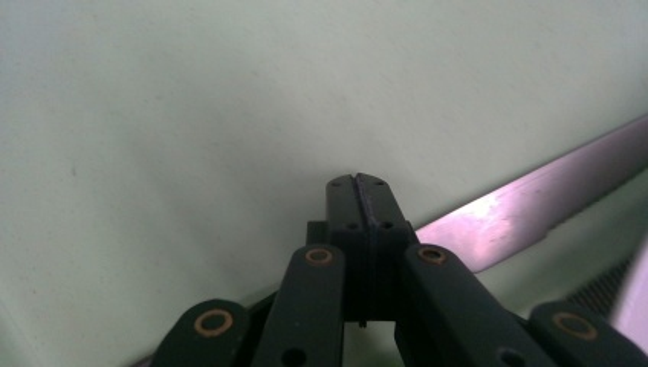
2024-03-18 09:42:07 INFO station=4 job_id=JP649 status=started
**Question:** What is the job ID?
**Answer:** JP649

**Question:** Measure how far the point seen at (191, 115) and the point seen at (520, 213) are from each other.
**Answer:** Approx. 11 centimetres

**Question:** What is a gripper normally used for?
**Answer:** It is used to grasp and hold objects.

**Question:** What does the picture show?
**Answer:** A closed black robotic gripper is over a pale, plain surface, with a long, shiny, pinkish metallic strip running diagonally behind it on the right.

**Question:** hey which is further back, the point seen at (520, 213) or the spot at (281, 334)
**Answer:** The point seen at (520, 213)

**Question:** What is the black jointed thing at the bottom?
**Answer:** A robotic gripper

